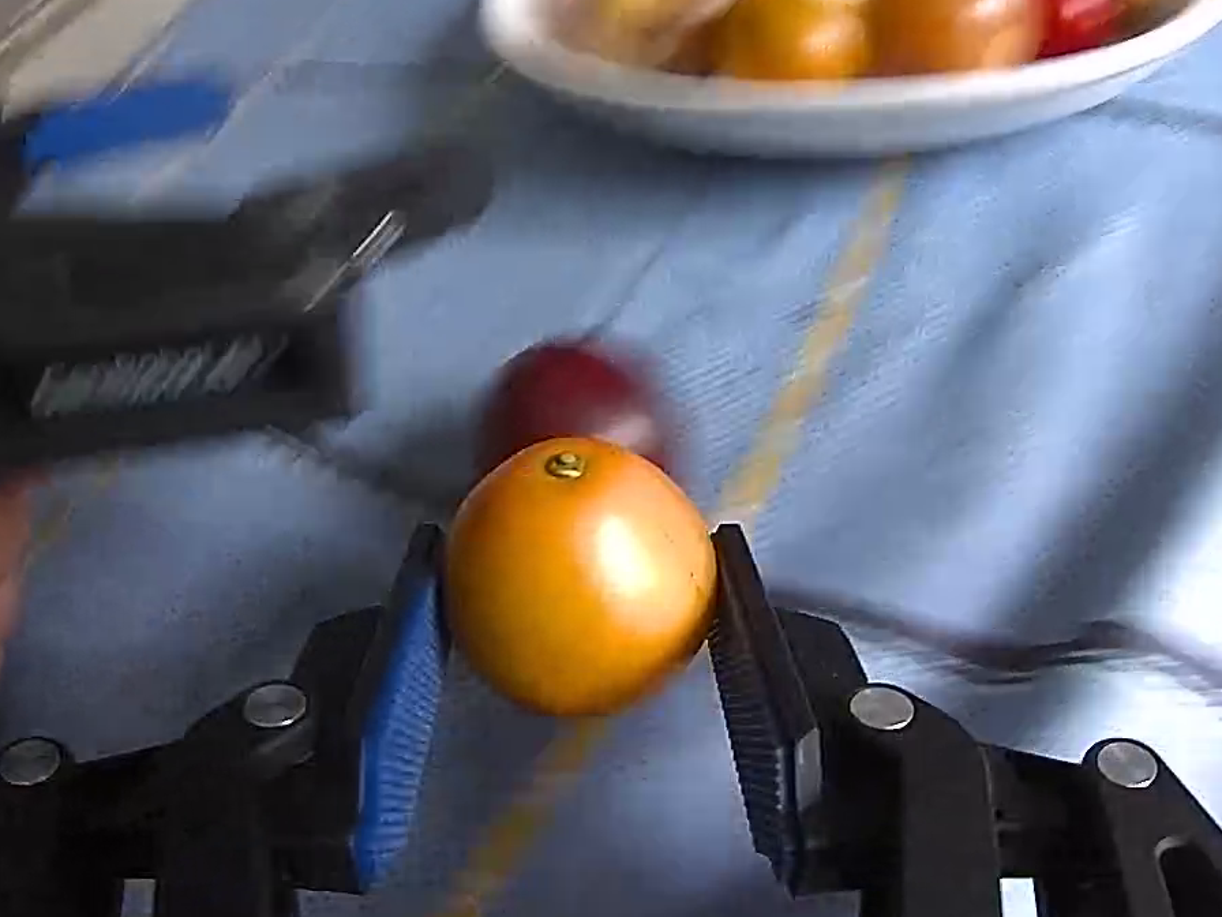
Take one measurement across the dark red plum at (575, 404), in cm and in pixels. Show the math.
Physical size ≈ 3.3 cm
Opposite edges: (484, 408), (661, 402)
Apparent size = √((661 - 484)² + (408 - 402)²) = 177 px
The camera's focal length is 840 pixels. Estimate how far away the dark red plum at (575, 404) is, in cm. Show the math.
Distance from the camera = focal length × physical size / apparent size = 840 × 3.3 / 177 = 15.7 cm
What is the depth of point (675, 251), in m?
0.21
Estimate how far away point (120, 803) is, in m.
0.07
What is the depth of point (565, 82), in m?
0.22
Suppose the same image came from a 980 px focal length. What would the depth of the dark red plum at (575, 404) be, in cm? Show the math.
Distance from the camera = focal length × physical size / apparent size = 980 × 3.3 / 177 = 18.3 cm
